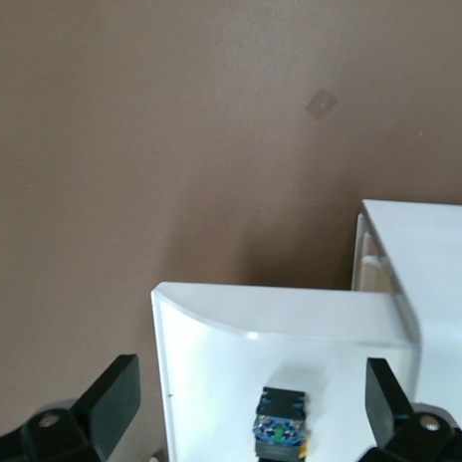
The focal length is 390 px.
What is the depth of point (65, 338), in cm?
53.7
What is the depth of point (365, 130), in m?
0.432
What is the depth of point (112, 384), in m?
0.125
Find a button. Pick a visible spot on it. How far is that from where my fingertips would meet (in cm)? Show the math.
Where the fingertips would meet: pixel (255, 364), depth ≈ 16.4 cm
Button: pixel (281, 426), depth ≈ 26.2 cm
Forward = object depth - fingertip depth = 26.2 - 16.4 = 9.8 cm
Right of the fingertips ≈ 1.1 cm
Down from the fingertips ≈ 7.9 cm
Total distance = sqrt(forward^2 + right^2 + down^2) = sqrt(9.8^2 + 1.1^2 + 7.9^2) = 12.6 cm
